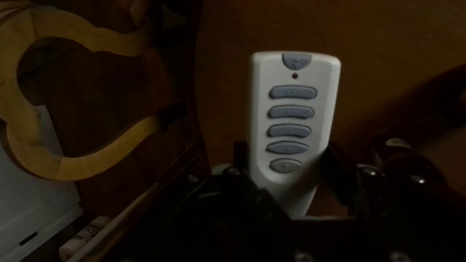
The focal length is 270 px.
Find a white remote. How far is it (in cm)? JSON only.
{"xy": [295, 76], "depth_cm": 13.1}
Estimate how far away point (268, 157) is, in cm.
14.9
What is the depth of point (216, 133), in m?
0.41
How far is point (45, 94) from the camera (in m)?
1.44
